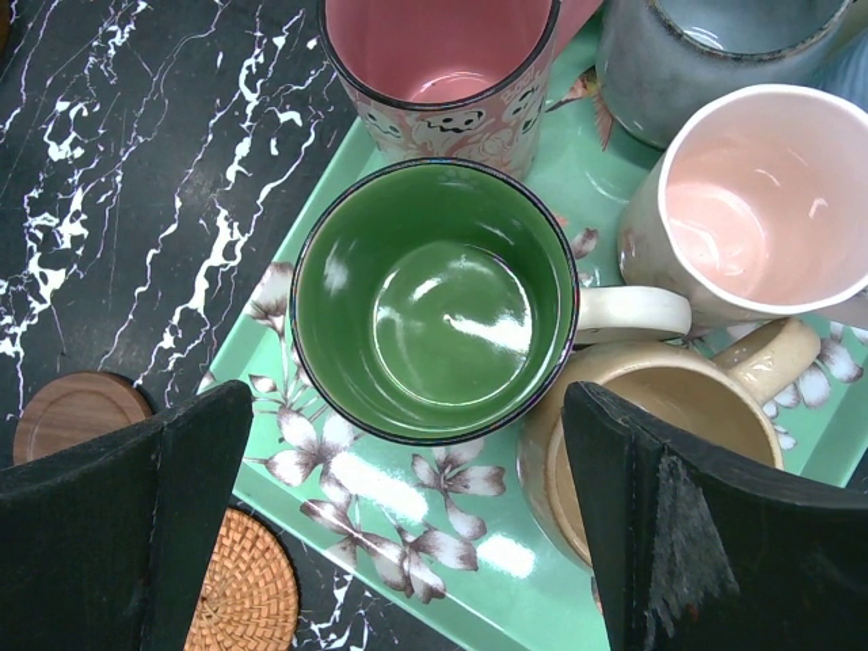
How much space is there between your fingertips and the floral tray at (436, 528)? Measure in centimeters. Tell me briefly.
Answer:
My estimate: 16.4 centimeters.
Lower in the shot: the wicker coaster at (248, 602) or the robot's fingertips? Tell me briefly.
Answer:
The wicker coaster at (248, 602) is lower in the shot.
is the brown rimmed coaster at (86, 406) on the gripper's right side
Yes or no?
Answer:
no
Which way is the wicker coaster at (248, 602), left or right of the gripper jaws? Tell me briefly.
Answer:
The wicker coaster at (248, 602)? left.
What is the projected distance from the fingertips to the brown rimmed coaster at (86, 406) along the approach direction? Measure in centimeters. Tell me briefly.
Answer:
Around 8.6 centimeters forward.
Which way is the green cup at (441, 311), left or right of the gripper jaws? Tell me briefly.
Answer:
Right!
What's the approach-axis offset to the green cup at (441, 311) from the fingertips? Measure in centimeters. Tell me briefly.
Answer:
10.6 centimeters or so.
